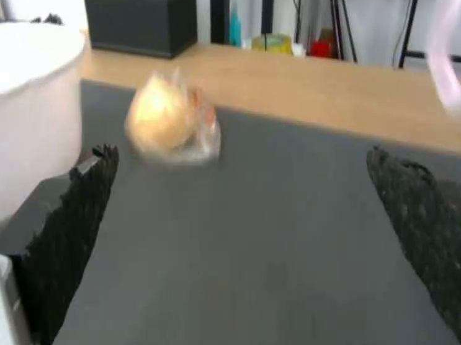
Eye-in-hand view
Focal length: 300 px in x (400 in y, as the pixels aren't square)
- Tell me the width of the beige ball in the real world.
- 0.08 metres
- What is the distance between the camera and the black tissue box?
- 0.59 metres
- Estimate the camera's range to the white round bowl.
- 0.23 metres
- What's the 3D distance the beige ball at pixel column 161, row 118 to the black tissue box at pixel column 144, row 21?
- 0.31 metres
